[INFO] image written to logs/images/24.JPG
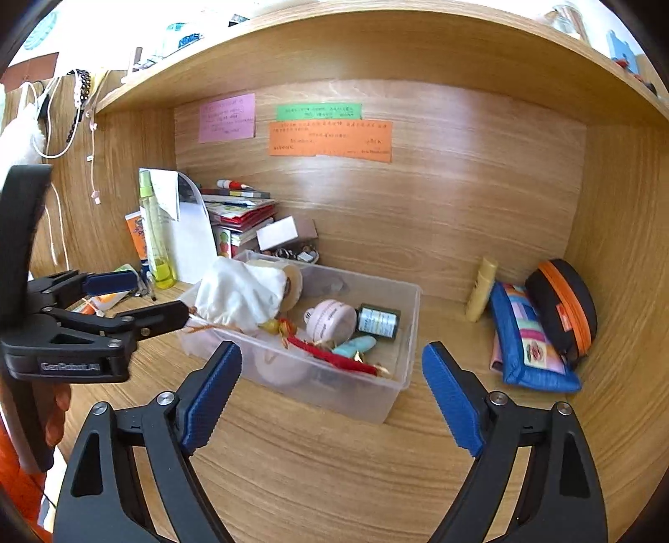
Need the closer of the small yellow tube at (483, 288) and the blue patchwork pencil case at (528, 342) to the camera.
Closer: the blue patchwork pencil case
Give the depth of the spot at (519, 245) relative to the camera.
Its depth is about 323 mm.
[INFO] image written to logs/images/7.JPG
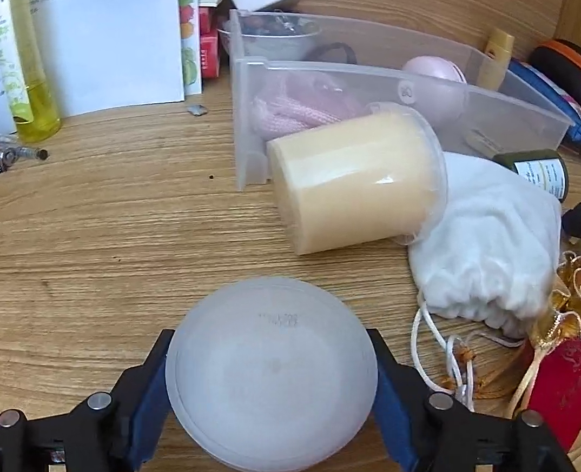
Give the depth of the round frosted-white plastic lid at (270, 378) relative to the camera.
Somewhere near 88 mm.
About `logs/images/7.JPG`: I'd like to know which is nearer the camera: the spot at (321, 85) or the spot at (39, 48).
The spot at (321, 85), by the look of it.
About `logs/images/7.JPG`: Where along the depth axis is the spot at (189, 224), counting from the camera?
Maybe 167 mm.
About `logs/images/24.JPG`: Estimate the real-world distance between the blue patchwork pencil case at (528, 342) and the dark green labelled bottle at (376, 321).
They're about 189 mm apart.
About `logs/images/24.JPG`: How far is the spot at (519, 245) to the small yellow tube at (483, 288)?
I get 101 mm.
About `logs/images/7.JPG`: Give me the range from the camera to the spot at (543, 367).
About 98 mm from the camera.
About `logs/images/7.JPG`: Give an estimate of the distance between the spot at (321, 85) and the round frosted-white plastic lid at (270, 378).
Just about 129 mm.
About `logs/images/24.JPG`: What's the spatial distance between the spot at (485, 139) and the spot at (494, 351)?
Somewhere around 292 mm.
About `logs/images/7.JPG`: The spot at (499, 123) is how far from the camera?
The depth is 177 mm.
